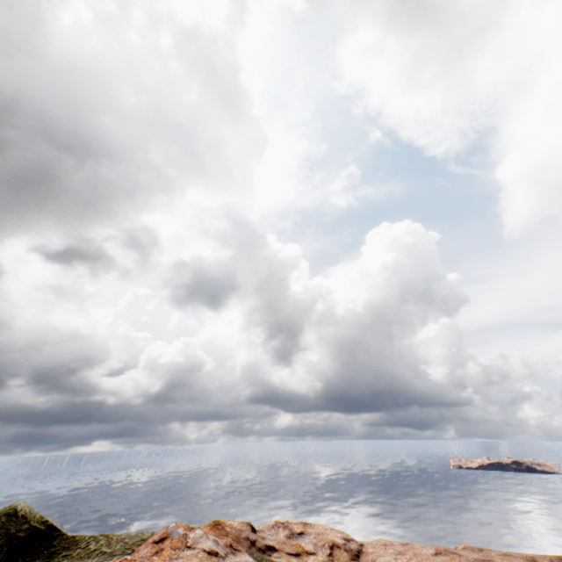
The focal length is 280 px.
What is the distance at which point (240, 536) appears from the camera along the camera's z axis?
27.9 meters

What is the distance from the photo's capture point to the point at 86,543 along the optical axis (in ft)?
82.2

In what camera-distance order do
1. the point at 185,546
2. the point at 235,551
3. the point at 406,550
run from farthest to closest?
the point at 406,550 → the point at 235,551 → the point at 185,546

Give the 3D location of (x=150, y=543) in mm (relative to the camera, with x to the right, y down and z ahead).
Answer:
(-10847, 21804, 23375)

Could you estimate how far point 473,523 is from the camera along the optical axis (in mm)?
73938

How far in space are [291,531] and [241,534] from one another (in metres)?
8.96

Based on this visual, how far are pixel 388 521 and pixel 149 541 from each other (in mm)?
79335

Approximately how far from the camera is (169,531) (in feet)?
78.7

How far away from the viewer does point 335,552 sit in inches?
1275

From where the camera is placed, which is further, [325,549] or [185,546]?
[325,549]

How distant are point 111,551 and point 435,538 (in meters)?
74.7

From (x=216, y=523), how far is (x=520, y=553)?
4332cm

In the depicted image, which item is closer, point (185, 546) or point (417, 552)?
point (185, 546)

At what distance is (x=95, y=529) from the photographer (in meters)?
73.2

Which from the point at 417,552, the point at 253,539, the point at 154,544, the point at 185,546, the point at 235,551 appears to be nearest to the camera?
the point at 185,546

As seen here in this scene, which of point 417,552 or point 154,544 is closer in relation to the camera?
point 154,544

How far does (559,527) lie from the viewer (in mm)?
71125

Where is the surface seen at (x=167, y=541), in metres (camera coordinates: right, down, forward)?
(-9.28, 21.25, 22.94)

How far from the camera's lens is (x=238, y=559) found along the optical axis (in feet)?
76.4

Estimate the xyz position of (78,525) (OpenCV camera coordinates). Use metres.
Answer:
(-54.61, 65.98, 75.81)

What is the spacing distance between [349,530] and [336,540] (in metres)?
48.6

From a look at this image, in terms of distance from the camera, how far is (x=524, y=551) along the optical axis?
194 ft

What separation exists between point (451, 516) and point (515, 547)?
816 inches
